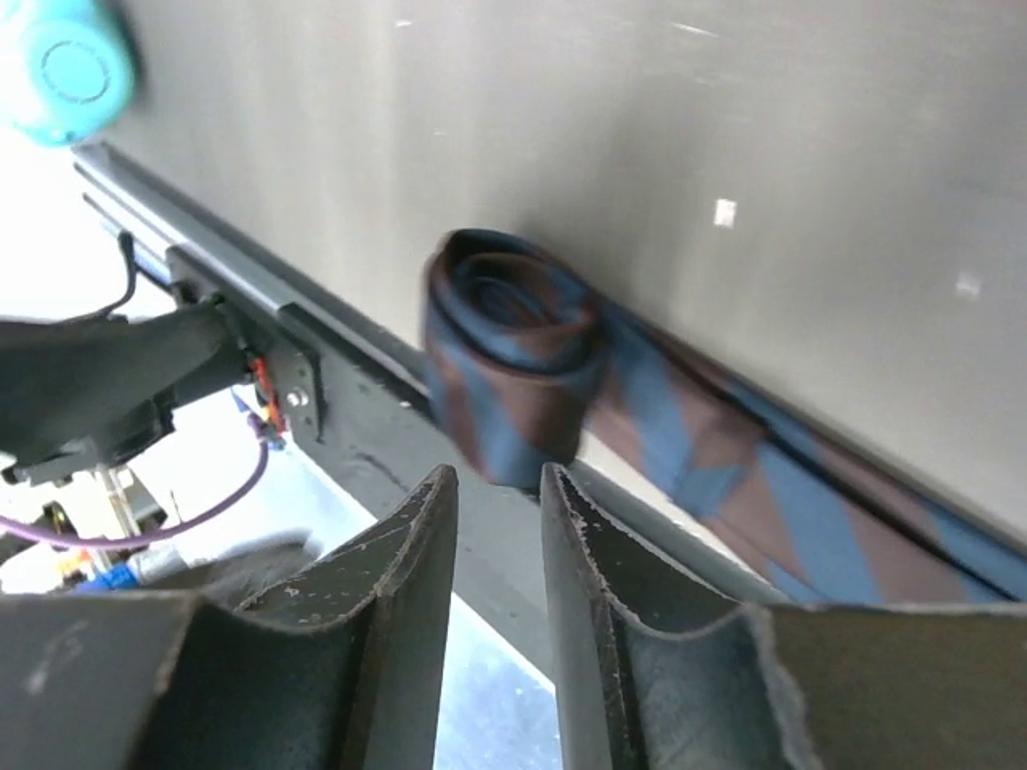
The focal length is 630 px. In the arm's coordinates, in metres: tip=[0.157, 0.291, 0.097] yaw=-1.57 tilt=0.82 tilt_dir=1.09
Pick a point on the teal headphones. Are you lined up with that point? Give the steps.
Teal headphones: at (66, 60)
Spot straight below the gripper: (675, 362)
Offset right in the picture: about -0.386 m
Offset up in the picture: about 0.073 m
Picture right, in the arm's axes = (cos(yaw), sin(yaw)) = (cos(-1.57), sin(-1.57)) = (0.001, -1.000)
Picture up, in the arm's axes = (-sin(yaw), cos(yaw)) = (1.000, 0.001)
Move = offset right * picture right + offset up * picture up = -0.386 * (0.001, -1.000) + 0.073 * (1.000, 0.001) = (0.073, 0.386) m
New position = tip + move = (0.157, 0.291) + (0.073, 0.386) = (0.230, 0.677) m
Distance to move = sqrt(0.073^2 + 0.386^2) = 0.393 m
Lined up (within 0.02 m)? 0.393 >= 0.02, so no
